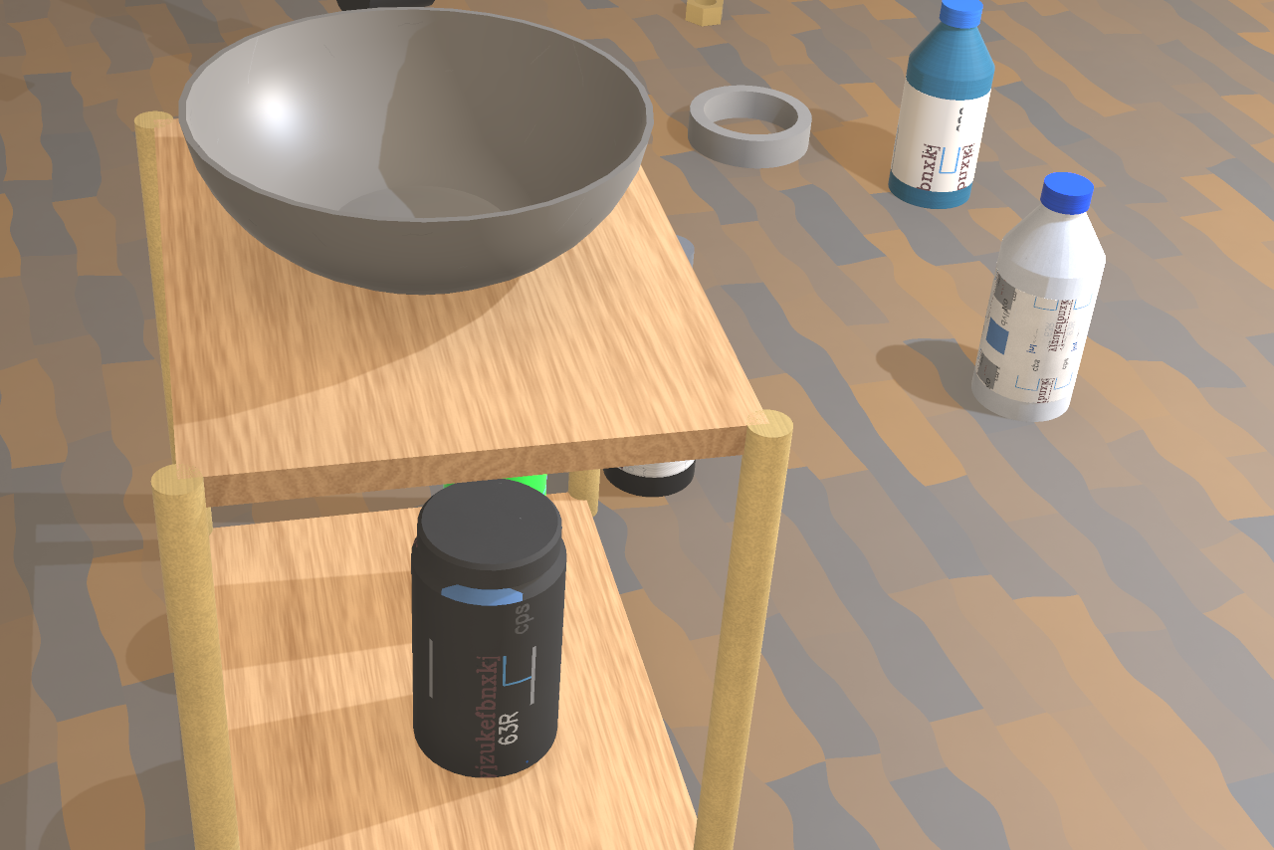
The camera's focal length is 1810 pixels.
farther of the bottle at (943,110) and pixel (853,56) = pixel (853,56)
farther of pixel (254,247) and pixel (1148,564) = pixel (1148,564)
farther of the bowl at (416,143) and pixel (1195,301) = pixel (1195,301)
farther of pixel (775,41) and pixel (344,53) = pixel (775,41)
pixel (356,142) camera depth (mm) = 822
pixel (1148,564) to the bowl at (416,143) straight line (mm) = 508
